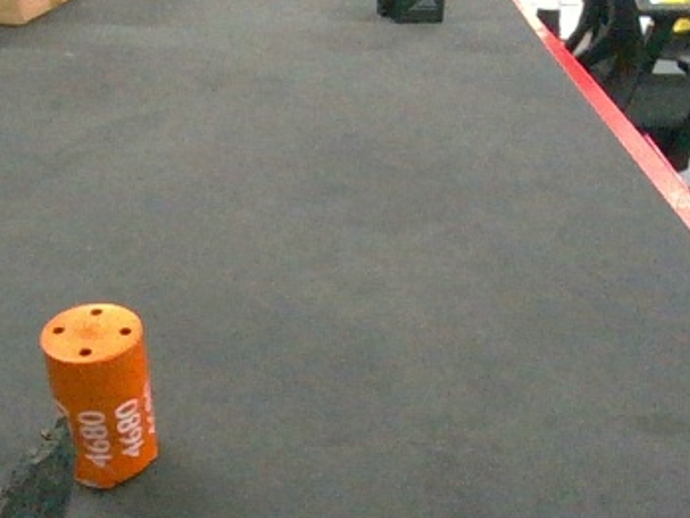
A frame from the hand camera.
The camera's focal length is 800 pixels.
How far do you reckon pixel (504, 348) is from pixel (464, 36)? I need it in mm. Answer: Approximately 783 millimetres.
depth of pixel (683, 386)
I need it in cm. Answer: Approximately 47.8 centimetres.
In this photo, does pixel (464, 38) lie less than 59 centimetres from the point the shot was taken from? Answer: No.
